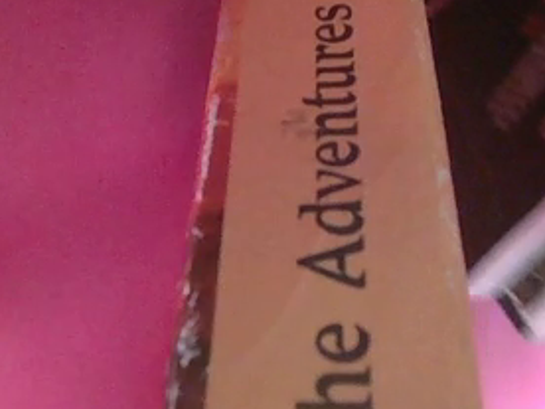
The depth at pixel 338,12 is 77 millimetres.
The depth at pixel 407,214 is 61 millimetres.
The depth at pixel 316,170 is 64 millimetres.
The depth at pixel 516,232 is 172 millimetres.
The depth at pixel 356,188 is 63 millimetres.
